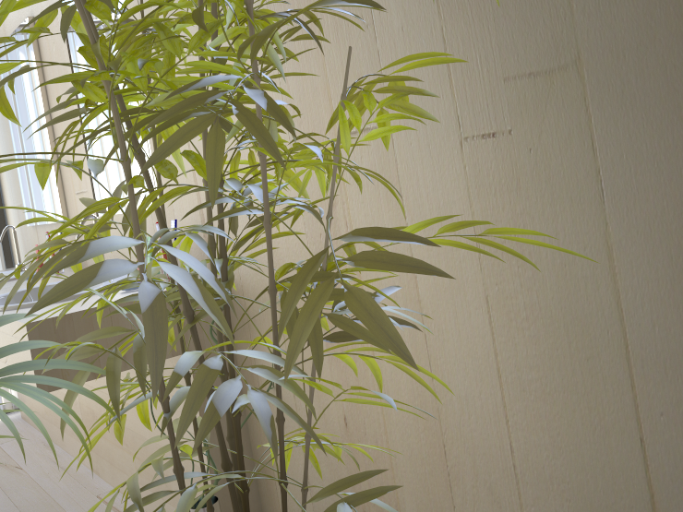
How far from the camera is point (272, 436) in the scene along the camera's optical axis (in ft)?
2.60

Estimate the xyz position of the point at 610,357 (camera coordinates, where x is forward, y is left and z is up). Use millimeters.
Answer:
(1217, -387, -145)

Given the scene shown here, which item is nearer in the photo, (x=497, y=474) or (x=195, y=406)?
(x=195, y=406)

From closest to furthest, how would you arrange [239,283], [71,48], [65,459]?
[239,283] → [71,48] → [65,459]

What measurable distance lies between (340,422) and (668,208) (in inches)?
39.4

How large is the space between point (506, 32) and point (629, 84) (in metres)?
0.23

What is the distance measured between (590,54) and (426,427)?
0.80m

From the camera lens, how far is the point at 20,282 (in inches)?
34.1

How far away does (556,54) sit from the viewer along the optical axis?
117cm

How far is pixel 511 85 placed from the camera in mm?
1255

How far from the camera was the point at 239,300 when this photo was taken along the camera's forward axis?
2.18m

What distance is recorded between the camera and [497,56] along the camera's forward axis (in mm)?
1266

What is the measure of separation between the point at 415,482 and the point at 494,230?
0.91m

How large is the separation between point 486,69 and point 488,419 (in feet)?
1.98

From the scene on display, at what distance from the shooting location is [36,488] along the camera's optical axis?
3151 millimetres

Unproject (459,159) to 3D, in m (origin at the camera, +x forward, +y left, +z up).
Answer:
(1.38, -0.20, 0.16)

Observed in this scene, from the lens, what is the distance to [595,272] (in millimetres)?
1204

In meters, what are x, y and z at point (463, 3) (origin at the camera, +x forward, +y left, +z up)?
(1.30, -0.20, 0.41)

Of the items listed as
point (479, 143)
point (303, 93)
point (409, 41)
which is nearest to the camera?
point (479, 143)

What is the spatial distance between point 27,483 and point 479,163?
2.59 meters

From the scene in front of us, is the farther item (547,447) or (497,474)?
(497,474)

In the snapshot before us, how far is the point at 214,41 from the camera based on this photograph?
977 millimetres

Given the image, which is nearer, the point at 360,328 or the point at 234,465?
the point at 360,328
